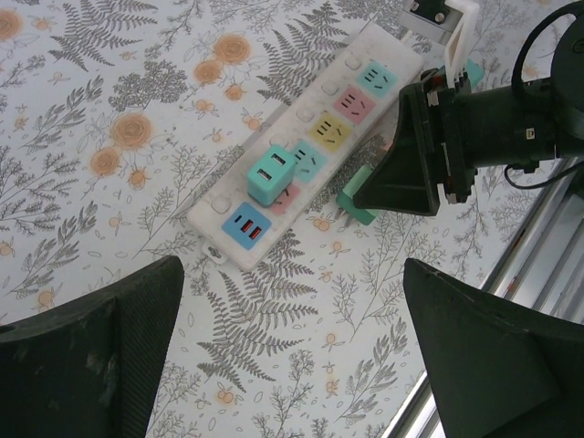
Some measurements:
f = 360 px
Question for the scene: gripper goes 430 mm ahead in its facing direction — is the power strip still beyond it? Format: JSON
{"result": false}
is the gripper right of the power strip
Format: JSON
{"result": false}
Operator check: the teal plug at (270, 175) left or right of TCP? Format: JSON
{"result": "left"}
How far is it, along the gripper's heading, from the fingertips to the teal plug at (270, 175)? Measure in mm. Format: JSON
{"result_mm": 133}
